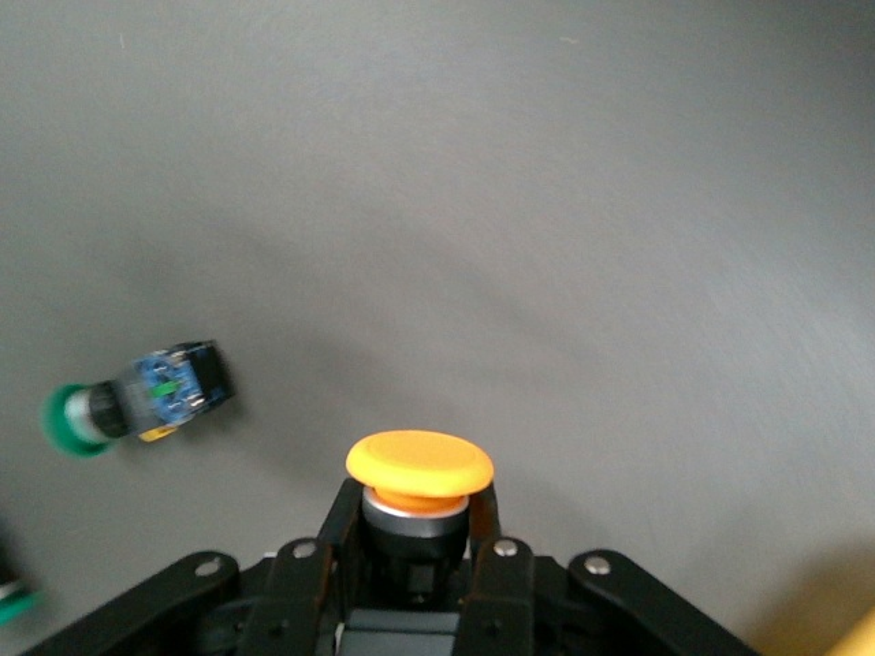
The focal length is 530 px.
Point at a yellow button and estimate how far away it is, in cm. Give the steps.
Position in the image: (417, 470)
Endpoints: (349, 471), (492, 471)
Size in pixels = 492 - 349 = 143 px
Real size ~ 3.8 cm
Depth = focal length * real size / size in pixels = 530 * 3.8 / 143 = 14.1 cm
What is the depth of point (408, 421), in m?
0.269
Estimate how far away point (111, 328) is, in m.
0.284
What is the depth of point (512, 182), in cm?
25.0
